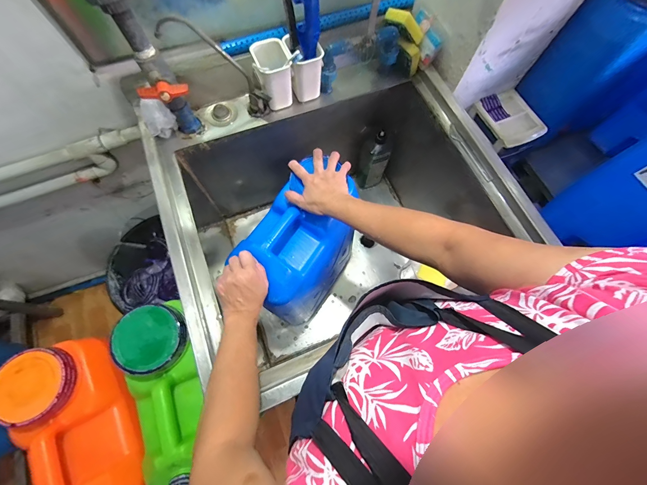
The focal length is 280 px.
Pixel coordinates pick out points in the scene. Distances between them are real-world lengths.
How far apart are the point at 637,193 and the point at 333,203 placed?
0.628m

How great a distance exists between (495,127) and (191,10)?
775 millimetres

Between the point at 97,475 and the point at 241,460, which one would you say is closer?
the point at 241,460

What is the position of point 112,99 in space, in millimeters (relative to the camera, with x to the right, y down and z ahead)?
(-498, -336, 670)

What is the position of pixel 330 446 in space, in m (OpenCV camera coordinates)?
(0.006, 0.157, 0.219)

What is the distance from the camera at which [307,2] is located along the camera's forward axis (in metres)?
0.550

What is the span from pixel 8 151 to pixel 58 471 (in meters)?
0.704

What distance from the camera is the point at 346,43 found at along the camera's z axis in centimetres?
61.7

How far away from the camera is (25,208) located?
0.885m

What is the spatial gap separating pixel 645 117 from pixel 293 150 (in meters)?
1.056

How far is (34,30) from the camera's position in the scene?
1.711 ft

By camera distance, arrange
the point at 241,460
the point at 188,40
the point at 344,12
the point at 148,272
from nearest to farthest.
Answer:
the point at 241,460 < the point at 188,40 < the point at 344,12 < the point at 148,272

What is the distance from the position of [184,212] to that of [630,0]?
1.042 meters

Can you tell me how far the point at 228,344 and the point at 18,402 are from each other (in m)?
0.388

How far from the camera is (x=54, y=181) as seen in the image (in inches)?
31.71

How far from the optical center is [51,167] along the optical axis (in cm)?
75.2

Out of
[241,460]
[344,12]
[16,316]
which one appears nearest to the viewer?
[241,460]

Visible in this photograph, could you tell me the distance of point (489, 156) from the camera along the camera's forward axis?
24.56 inches

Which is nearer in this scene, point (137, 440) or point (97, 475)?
point (97, 475)

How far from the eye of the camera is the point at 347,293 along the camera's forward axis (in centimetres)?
95.6

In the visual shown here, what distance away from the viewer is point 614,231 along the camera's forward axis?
2.137ft

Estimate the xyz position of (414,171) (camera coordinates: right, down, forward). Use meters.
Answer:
(0.299, -0.234, 0.936)

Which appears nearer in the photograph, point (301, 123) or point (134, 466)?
point (134, 466)
